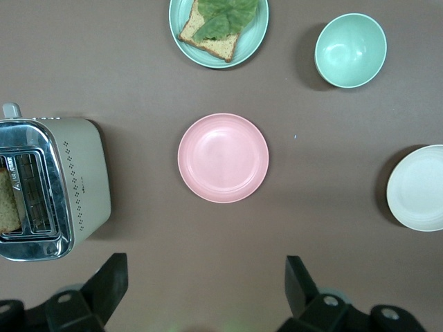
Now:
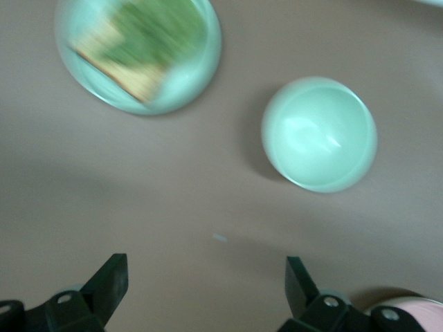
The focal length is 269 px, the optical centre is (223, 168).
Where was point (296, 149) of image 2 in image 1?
[334, 65]
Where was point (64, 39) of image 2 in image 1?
[165, 32]
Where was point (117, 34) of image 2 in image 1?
[202, 19]
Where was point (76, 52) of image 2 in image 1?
[179, 39]
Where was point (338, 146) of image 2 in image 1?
[363, 55]
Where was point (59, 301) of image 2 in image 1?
on the gripper
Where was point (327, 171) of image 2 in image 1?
[358, 75]
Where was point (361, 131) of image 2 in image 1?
[377, 41]
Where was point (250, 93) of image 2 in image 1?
[295, 35]
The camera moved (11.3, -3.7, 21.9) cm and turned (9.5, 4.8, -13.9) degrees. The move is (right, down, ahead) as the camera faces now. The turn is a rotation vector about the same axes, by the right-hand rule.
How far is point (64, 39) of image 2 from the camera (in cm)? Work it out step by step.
Match in image 1: (165, 32)
Lens distortion: small
Without the rotation = (165, 32) rotated by (-9.5, -4.8, 13.9) degrees = (174, 70)
Disparity in x = 174 - 64 = 110 px
Pixels from centre = 174 - 223 = -49 px
Depth = (focal length × move right - pixels from centre × move ahead) / disparity = (269 × 11.3 - (-49) × 21.9) / 110 = (3039.7 - (-1073.1)) / 110 = 4112.8 / 110 = 37.4 cm
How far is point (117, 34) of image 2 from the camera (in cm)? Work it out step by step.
Match in image 1: (202, 19)
Lens distortion: small
Without the rotation = (202, 19) rotated by (-9.5, -4.8, 13.9) degrees = (211, 69)
Disparity in x = 211 - 117 = 94 px
Pixels from centre = 211 - 223 = -12 px
Depth = (focal length × move right - pixels from centre × move ahead) / disparity = (269 × 11.3 - (-12) × 21.9) / 94 = (3039.7 - (-262.8)) / 94 = 3302.5 / 94 = 35.1 cm
